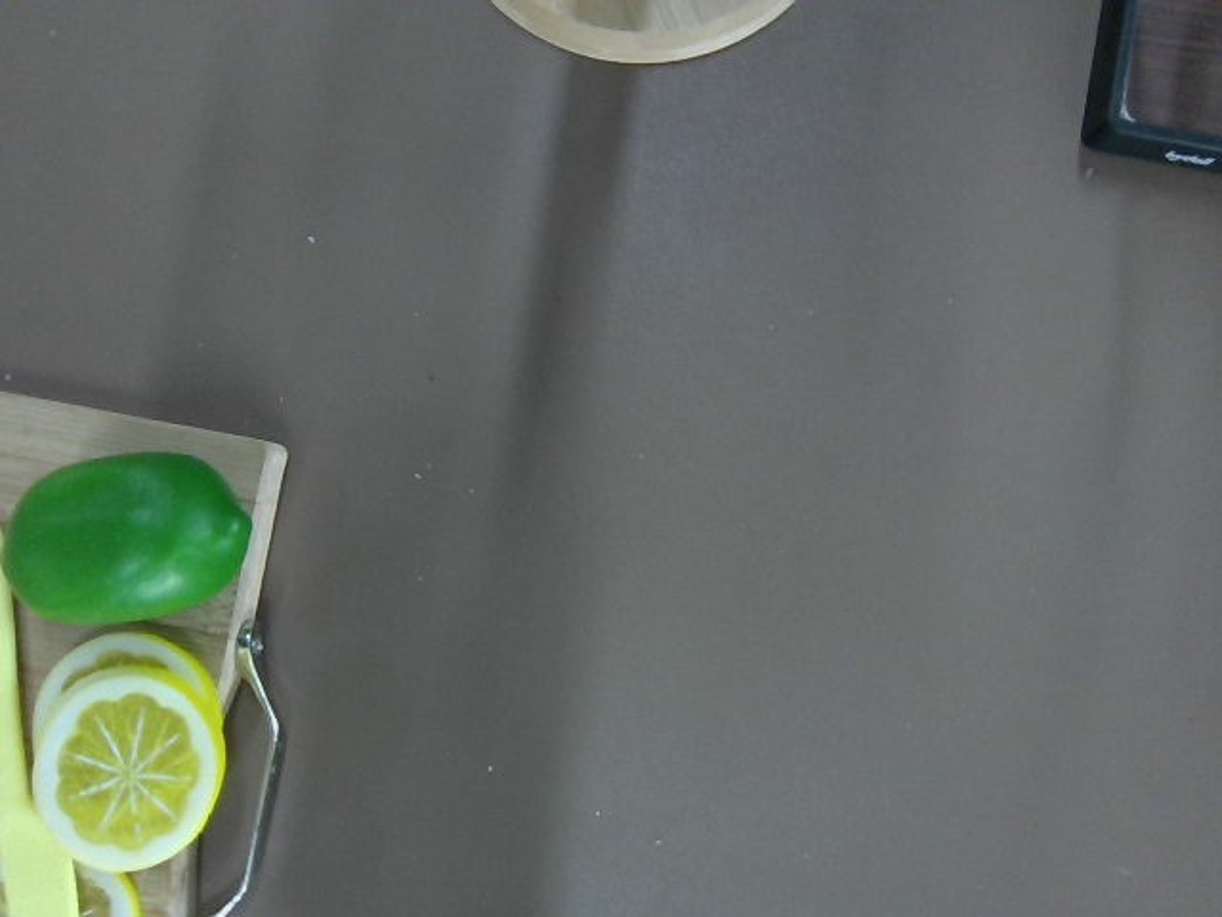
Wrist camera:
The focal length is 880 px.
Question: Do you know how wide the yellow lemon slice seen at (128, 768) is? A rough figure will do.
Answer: Probably around 2 inches.

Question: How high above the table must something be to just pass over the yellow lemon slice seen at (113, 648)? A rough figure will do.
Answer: It reaches 1 inch.

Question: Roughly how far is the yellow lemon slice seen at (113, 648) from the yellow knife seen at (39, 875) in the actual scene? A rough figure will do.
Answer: It's about 3 inches.

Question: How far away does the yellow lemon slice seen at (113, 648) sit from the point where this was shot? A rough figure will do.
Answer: About 11 inches.

